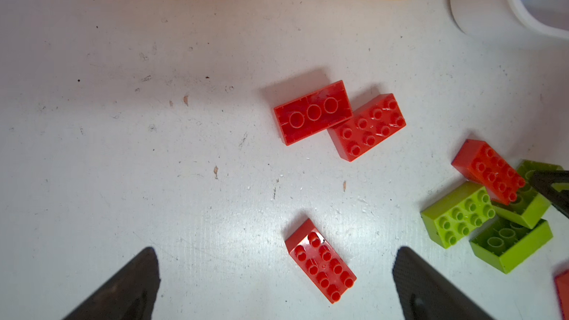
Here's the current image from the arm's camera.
Suppose a detector swapped the horizontal pixel positions of the lime green lego at column 462, row 210 and the red lego at column 312, row 251, with x growing rightward. Would the x-value it gives the red lego at column 312, row 251 be too large or too small?
too large
If the red lego at column 312, row 251 is towed to the right on screen, is it being pulled toward the lime green lego at column 462, row 210?
yes
